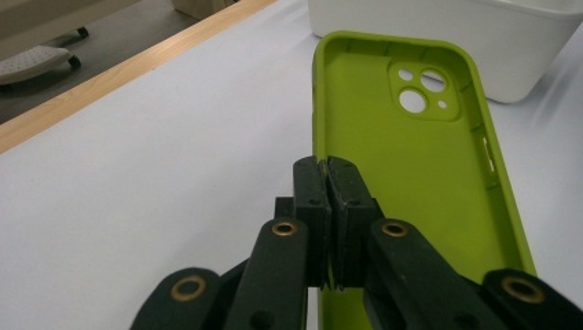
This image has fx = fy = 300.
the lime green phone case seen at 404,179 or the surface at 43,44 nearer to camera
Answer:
The lime green phone case seen at 404,179 is closer to the camera.
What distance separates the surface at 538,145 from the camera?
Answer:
Approximately 26.1 centimetres.
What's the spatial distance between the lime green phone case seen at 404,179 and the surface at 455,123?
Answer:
About 3.9 centimetres apart.
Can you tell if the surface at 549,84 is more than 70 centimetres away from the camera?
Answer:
No
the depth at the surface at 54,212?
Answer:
Looks like 26.5 centimetres.
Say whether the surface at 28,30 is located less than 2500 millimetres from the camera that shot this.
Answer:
Yes
